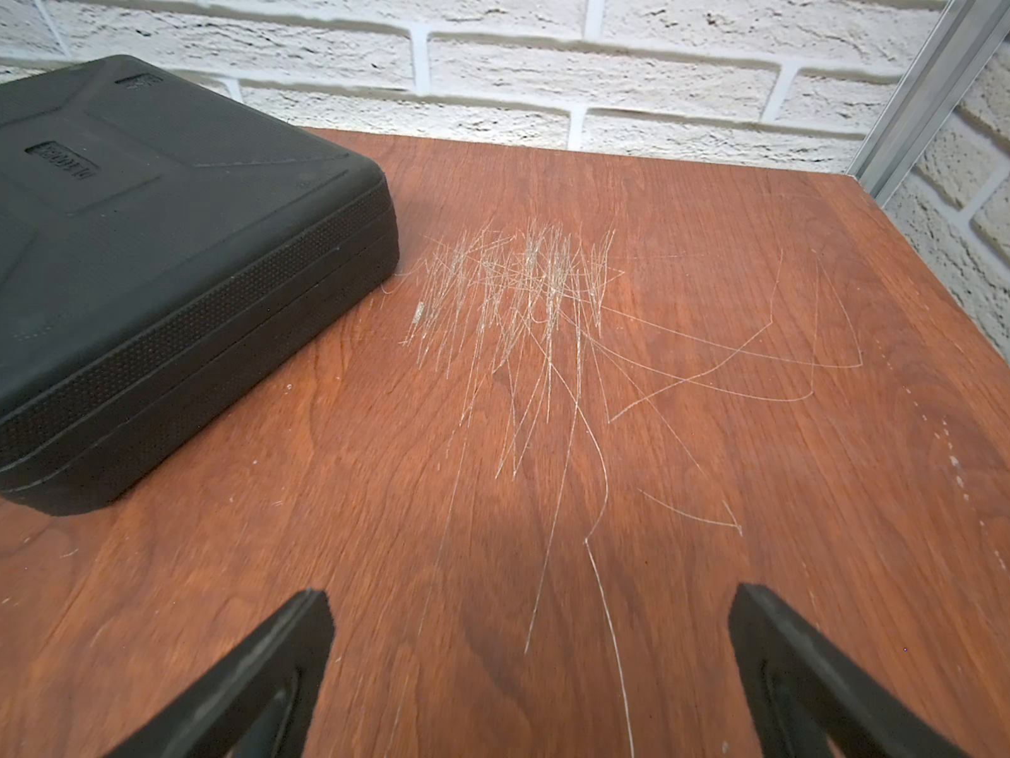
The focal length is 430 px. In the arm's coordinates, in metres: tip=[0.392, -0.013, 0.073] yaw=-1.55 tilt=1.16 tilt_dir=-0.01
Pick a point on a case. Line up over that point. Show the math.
Case: pixel (143, 263)
Spot straight below the gripper: (521, 660)
Gap right in the image ≈ -0.145 m
Gap up in the image ≈ 0.105 m
Image right, in the arm's axes = (cos(yaw), sin(yaw)) = (cos(-1.55), sin(-1.55)) = (0.021, -1.000)
Image up, in the arm's axes = (-sin(yaw), cos(yaw)) = (1.000, 0.021)
Move = gap right * image right + gap up * image up = -0.145 * (0.021, -1.000) + 0.105 * (1.000, 0.021) = (0.102, 0.147) m
New position = tip + move = (0.392, -0.013) + (0.102, 0.147) = (0.494, 0.134) m
Length of the move = sqrt(0.102^2 + 0.147^2) = 0.179 m
Lined up to begin with (within 0.02 m)? 0.179 >= 0.02, so no
